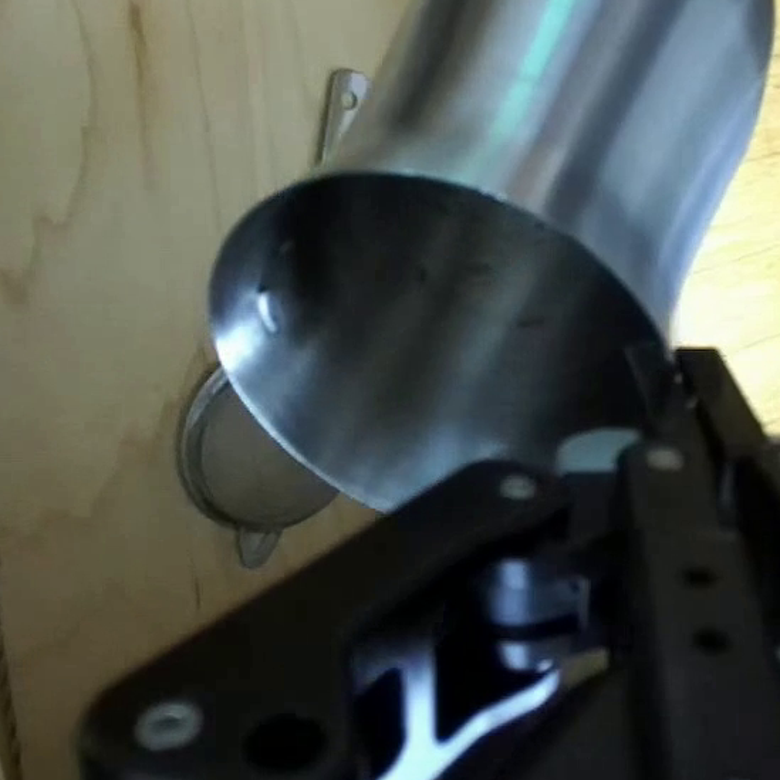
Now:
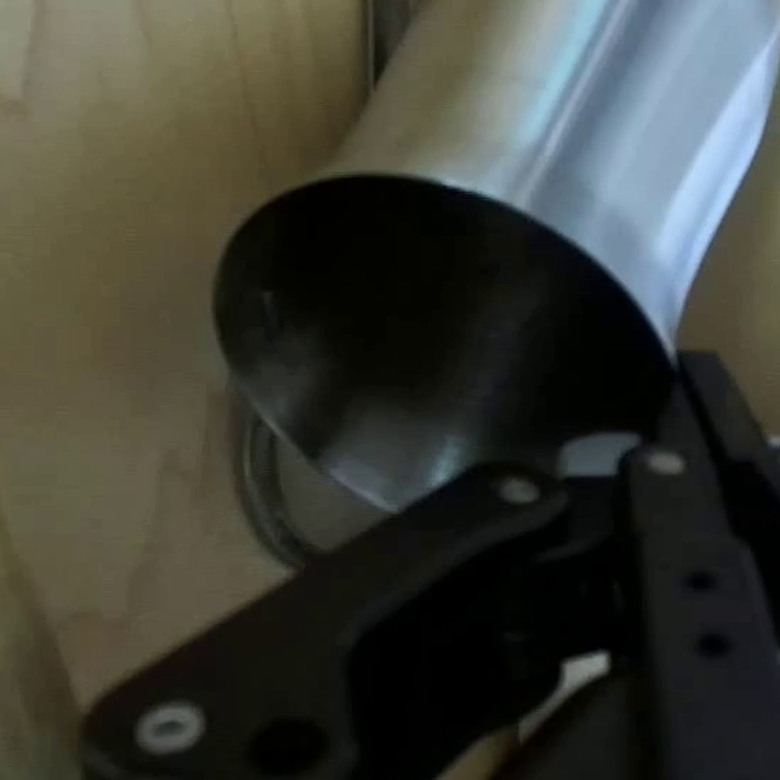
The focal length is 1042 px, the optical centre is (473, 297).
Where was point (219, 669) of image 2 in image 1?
on the gripper
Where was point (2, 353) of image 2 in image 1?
[36, 362]
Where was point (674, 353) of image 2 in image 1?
on the gripper
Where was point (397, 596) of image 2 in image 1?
on the gripper
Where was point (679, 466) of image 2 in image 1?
on the gripper
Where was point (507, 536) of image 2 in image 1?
on the gripper
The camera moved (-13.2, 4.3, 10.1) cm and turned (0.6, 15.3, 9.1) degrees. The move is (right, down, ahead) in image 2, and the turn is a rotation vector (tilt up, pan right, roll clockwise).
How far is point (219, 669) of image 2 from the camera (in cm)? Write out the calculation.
Match in image 1: it moves with the camera, so can't triangulate
Depth ~ 9.0 cm
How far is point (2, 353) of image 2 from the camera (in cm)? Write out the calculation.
Match in image 1: (36, 362)
Lens distortion: small
Without the rotation = (36, 362) rotated by (-0.6, -15.3, -9.1) degrees = (-321, 489)
Parallax in x = -321 - 2 = -323 px
Pixels from centre = -321 - 473 = -794 px
Depth = (focal length * move right - pixels from centre * move ahead) / parallax = (1042 * (-13.2) - (-794) * 10.1) / (-323) = (-13754.4 - (-8019.4)) / (-323) = -5735 / (-323) = 17.8 cm
